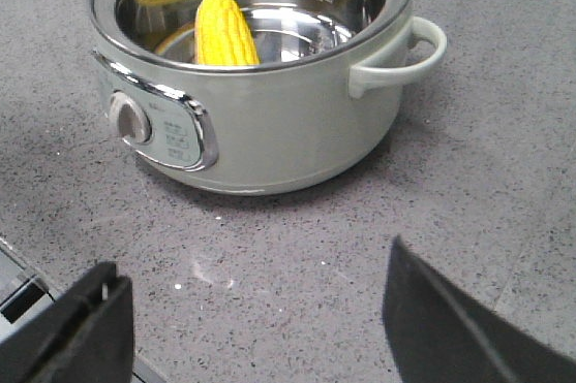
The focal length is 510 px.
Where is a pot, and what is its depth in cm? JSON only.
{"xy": [270, 125], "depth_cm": 32.7}
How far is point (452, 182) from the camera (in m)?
0.401
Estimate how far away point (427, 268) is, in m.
0.102
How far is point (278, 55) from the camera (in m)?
0.475
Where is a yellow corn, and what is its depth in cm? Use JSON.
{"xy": [221, 31], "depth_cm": 40.7}
